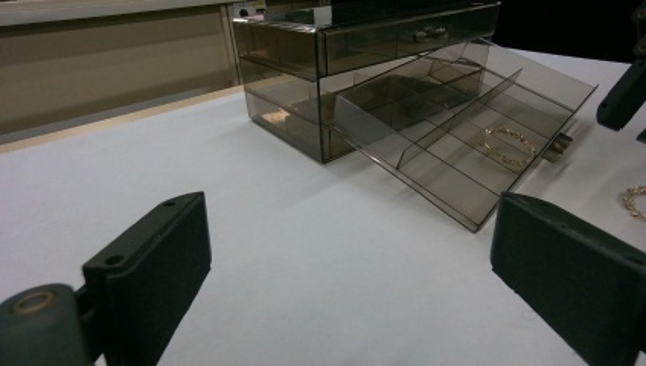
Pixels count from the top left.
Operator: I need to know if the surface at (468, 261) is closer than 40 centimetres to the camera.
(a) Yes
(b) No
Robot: (a) Yes
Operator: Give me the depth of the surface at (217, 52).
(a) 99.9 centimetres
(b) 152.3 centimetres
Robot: (b) 152.3 centimetres
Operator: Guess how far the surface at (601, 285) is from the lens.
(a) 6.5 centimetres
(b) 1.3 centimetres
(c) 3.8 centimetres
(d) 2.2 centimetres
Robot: (a) 6.5 centimetres
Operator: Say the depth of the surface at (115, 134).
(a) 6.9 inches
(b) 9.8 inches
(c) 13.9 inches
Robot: (c) 13.9 inches
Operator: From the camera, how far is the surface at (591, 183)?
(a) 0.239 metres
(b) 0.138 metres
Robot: (a) 0.239 metres
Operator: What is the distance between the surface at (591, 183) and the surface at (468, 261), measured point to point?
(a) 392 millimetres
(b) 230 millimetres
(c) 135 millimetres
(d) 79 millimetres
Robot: (c) 135 millimetres
